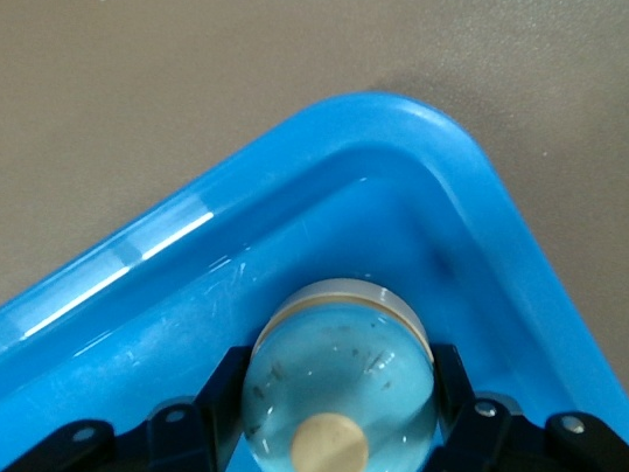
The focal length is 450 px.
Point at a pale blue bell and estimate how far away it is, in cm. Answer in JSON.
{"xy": [340, 386], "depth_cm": 11.8}
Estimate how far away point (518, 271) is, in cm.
12.1
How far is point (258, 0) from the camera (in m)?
0.145
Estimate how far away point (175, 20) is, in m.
0.147
